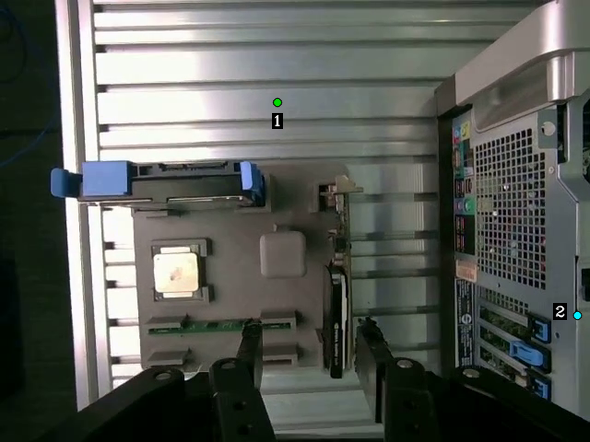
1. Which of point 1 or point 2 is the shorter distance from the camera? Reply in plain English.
Point 2 is nearer the lens.
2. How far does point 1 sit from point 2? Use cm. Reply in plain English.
~30.2 centimetres
